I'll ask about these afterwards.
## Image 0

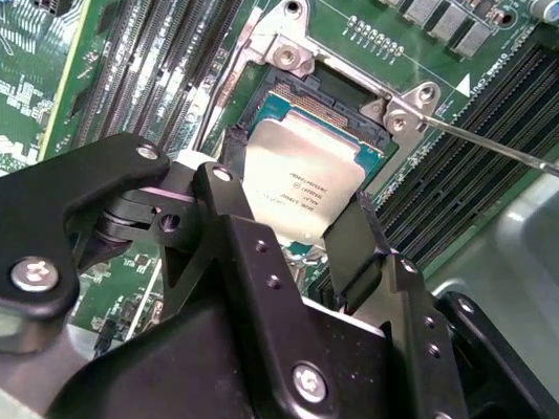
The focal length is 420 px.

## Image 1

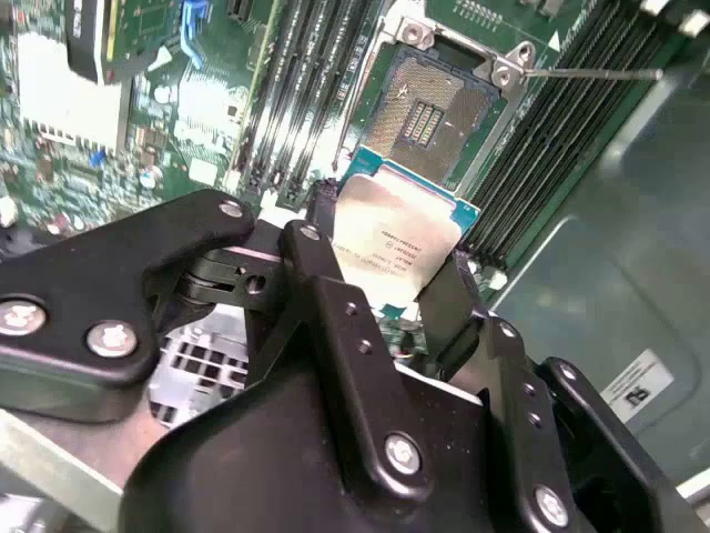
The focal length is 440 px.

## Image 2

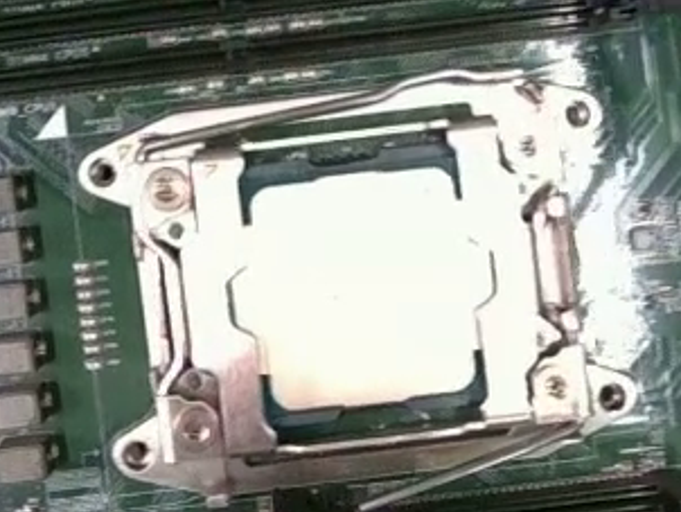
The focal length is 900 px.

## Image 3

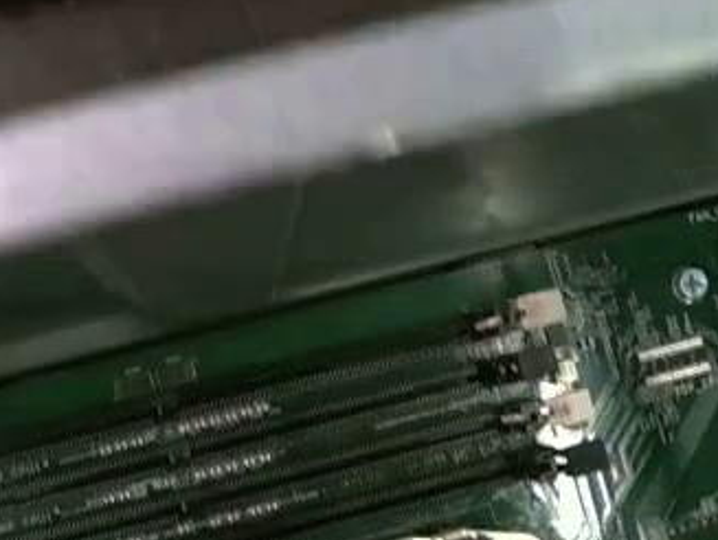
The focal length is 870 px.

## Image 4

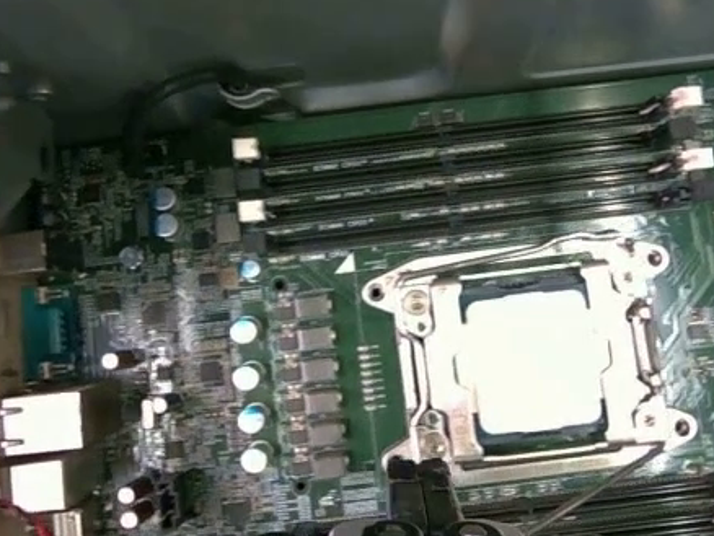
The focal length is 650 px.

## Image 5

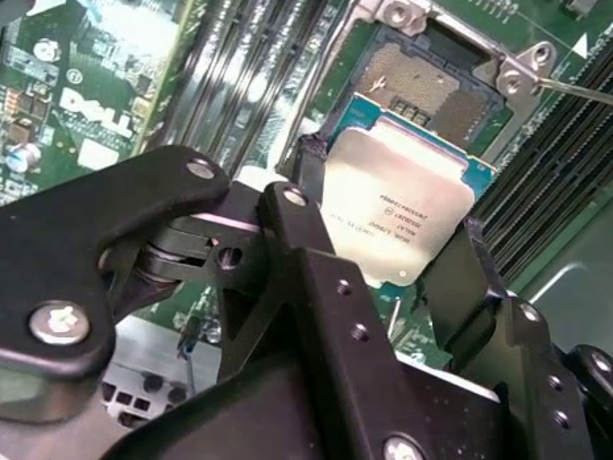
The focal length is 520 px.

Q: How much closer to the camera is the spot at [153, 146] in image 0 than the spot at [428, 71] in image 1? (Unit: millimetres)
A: 96 millimeters
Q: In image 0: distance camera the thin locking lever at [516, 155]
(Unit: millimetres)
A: 111 millimeters
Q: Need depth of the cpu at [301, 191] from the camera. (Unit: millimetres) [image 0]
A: 154 millimeters
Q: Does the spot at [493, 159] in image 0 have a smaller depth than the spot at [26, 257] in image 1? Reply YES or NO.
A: NO
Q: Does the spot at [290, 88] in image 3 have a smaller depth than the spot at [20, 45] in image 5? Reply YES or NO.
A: YES
